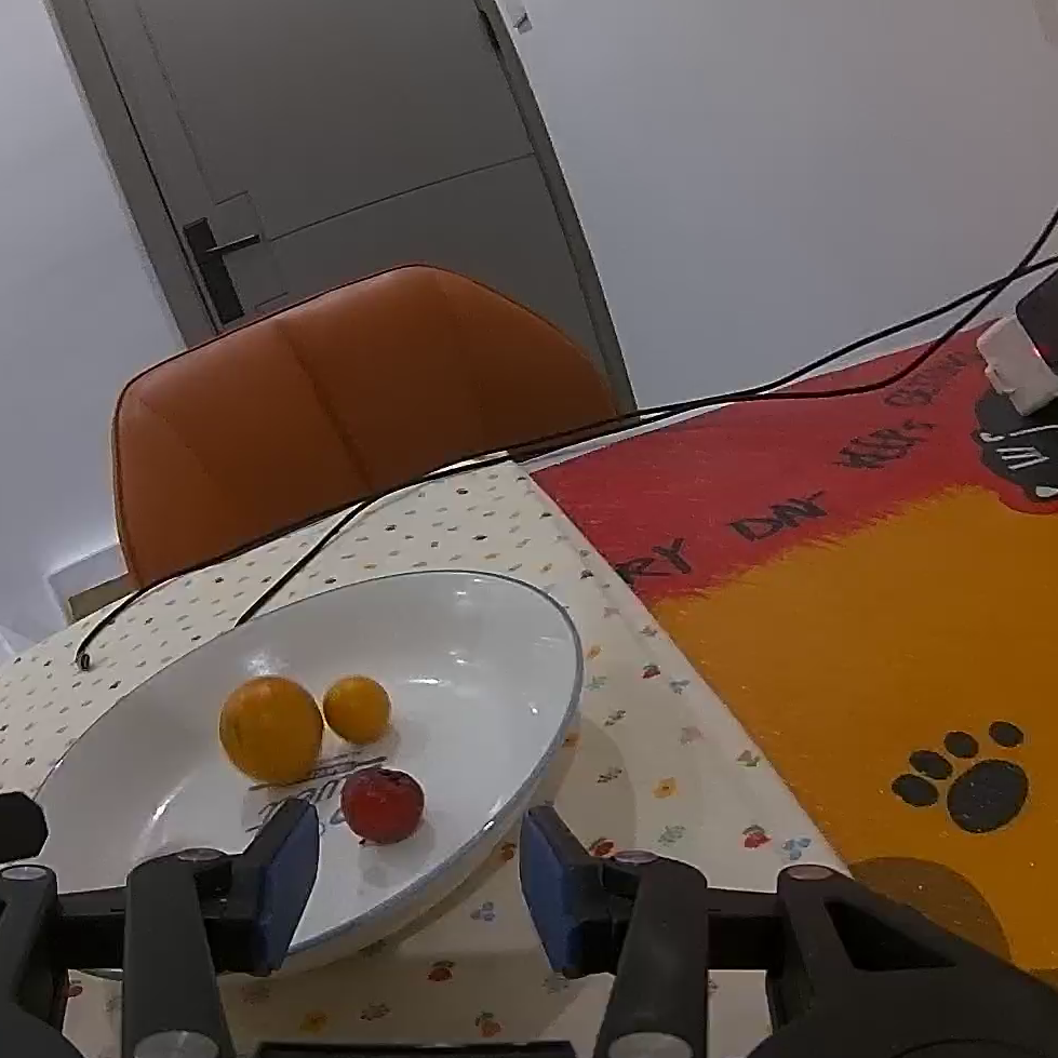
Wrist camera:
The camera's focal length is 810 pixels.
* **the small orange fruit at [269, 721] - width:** 3.7 cm
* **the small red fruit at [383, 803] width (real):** 2.4 cm
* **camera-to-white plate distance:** 29.3 cm
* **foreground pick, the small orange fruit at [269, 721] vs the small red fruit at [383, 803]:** the small red fruit
